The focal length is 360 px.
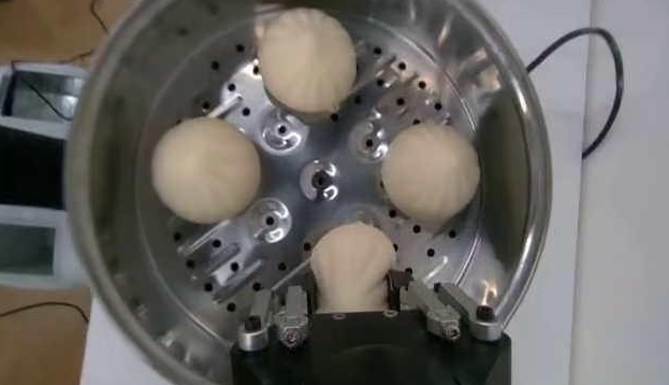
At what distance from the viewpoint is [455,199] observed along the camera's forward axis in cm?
25.6

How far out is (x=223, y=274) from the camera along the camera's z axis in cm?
27.4

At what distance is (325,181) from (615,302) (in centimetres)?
44.7

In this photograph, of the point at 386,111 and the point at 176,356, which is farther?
the point at 386,111

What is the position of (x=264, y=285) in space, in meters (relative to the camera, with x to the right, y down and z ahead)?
(-0.055, 0.073, 0.276)

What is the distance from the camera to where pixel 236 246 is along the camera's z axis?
27.6cm

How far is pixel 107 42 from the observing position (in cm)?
21.0

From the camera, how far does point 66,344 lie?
103.4 cm

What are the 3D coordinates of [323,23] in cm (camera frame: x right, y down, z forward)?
(-0.8, -12.0, 25.3)

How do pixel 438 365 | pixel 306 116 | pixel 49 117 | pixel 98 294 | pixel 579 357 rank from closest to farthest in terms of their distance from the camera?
pixel 438 365 < pixel 98 294 < pixel 306 116 < pixel 579 357 < pixel 49 117

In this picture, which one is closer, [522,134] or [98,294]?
[98,294]

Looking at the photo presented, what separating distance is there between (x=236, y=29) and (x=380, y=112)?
13.0 centimetres

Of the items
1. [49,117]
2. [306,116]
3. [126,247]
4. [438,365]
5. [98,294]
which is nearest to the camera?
[438,365]

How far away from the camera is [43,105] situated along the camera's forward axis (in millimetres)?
882

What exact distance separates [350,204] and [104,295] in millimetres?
176

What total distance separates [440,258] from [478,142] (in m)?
0.098

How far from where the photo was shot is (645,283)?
0.458m

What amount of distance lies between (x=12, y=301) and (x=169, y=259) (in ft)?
3.781

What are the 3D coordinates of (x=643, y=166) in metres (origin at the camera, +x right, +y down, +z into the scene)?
(0.378, -0.032, 0.430)

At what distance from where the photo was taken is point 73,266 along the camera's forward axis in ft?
2.798

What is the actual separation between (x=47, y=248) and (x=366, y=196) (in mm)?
918

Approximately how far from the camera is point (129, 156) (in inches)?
10.23

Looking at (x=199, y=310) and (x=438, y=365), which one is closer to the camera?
(x=438, y=365)
